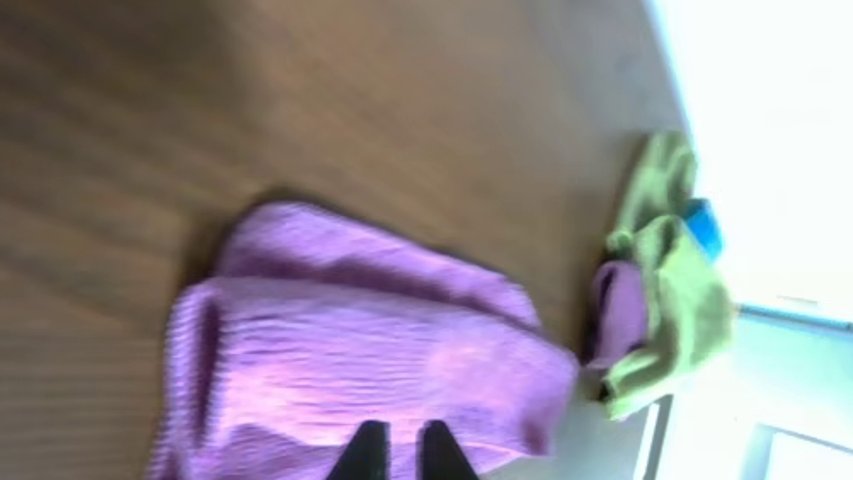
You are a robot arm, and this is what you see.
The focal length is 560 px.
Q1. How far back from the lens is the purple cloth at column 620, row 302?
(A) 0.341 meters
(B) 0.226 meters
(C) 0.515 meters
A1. C

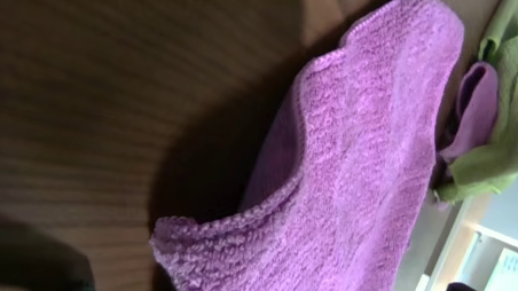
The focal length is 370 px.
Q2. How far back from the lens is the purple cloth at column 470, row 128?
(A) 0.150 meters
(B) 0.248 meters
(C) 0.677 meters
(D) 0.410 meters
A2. D

